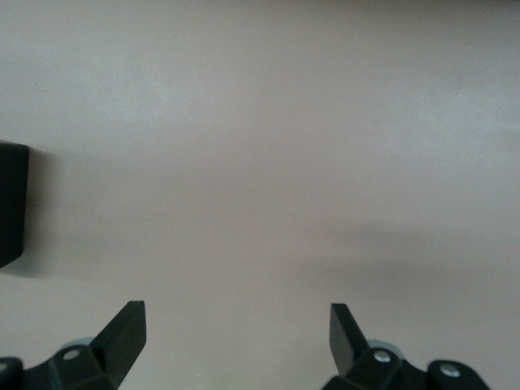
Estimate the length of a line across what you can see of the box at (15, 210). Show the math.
Real span ≈ 21.6 cm
Endpoints: (15, 143), (15, 259)
Span in pixels = 259 - 143 = 116 px
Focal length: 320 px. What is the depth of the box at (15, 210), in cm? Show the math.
Depth = focal length * real span / span in pixels = 320 * 21.6 / 116 = 59.6 cm
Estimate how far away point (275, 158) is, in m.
0.576
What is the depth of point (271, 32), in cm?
54.3
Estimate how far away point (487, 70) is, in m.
0.551
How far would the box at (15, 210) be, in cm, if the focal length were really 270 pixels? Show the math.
Depth = focal length * real span / span in pixels = 270 * 21.6 / 116 = 50.3 cm
